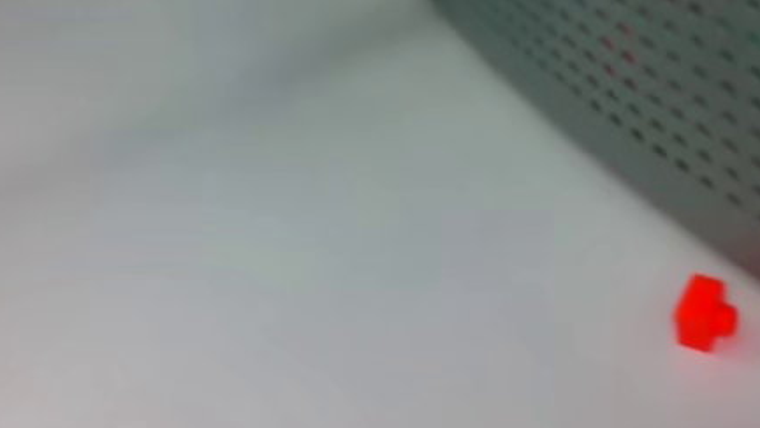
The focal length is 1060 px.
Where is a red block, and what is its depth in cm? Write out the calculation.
Position in the image: (704, 316)
Edges: (706, 275), (706, 351)
Span in pixels = 351 - 275 = 76 px
Real span ≈ 2.1 cm
Depth = focal length * real span / span in pixels = 1060 * 2.1 / 76 = 29.3 cm
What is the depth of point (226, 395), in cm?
34.3
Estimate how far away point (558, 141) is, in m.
0.39
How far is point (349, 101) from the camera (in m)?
0.45
